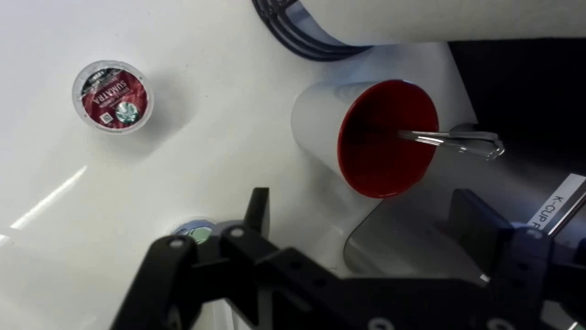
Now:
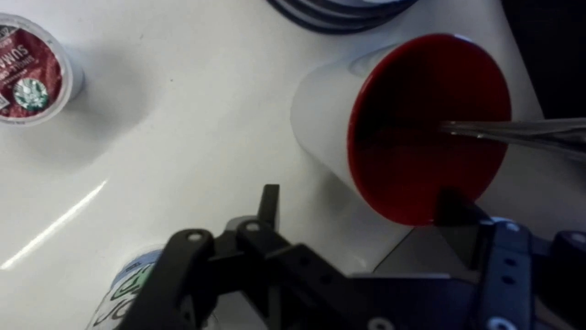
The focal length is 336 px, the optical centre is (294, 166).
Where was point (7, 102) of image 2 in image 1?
[111, 118]
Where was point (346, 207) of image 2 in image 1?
[330, 188]
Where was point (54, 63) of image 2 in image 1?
[142, 92]
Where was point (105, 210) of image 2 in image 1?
[156, 191]
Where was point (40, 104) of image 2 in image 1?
[132, 119]
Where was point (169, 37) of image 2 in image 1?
[205, 66]
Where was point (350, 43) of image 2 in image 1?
[333, 67]
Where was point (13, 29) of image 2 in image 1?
[119, 70]
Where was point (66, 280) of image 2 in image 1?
[127, 242]
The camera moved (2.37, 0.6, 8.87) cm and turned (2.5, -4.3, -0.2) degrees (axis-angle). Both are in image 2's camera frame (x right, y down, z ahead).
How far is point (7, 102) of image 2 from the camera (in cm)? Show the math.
Match in image 1: (111, 118)
Lens distortion: small
With the camera's turn undone = (111, 118) rotated by (-2.5, 4.3, 0.2) degrees = (143, 134)
Shift in x = 143 - 7 = 136 px
Pixels from centre = 143 - 294 = -151 px
Depth = (focal length × move right - pixels from centre × move ahead) / shift = (336 × 2.37 - (-151) × 8.87) / 136 = (796.32 - (-1339.37)) / 136 = 2135.69 / 136 = 15.7 cm
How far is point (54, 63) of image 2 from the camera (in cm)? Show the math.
Match in image 1: (142, 92)
Lens distortion: small
With the camera's turn undone = (142, 92) rotated by (-2.5, 4.3, 0.2) degrees = (173, 109)
Shift in x = 173 - 54 = 119 px
Pixels from centre = 173 - 294 = -121 px
Depth = (focal length × move right - pixels from centre × move ahead) / shift = (336 × 2.37 - (-121) × 8.87) / 119 = (796.32 - (-1073.27)) / 119 = 1869.59 / 119 = 15.7 cm
